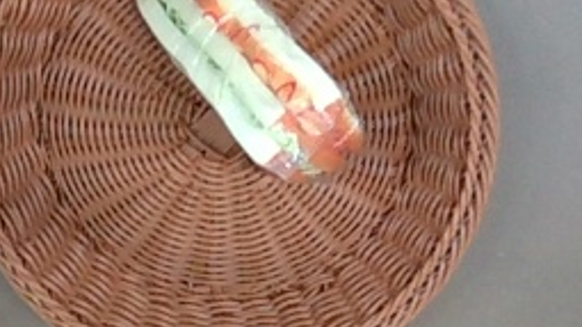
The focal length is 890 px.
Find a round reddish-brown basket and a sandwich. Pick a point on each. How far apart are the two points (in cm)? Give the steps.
Round reddish-brown basket: pixel (53, 218), depth ≈ 54.1 cm
Sandwich: pixel (245, 67), depth ≈ 42.7 cm
Difference across the image ≈ 13.6 cm
Depth difference = 54.1 - 42.7 = 11.4 cm
Straight-line distance = √(difference across the image² + depth difference²) = √(13.6² + 11.4²) = 17.7 cm
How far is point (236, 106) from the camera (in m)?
0.426
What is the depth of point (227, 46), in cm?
43.7
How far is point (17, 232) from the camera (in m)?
0.526
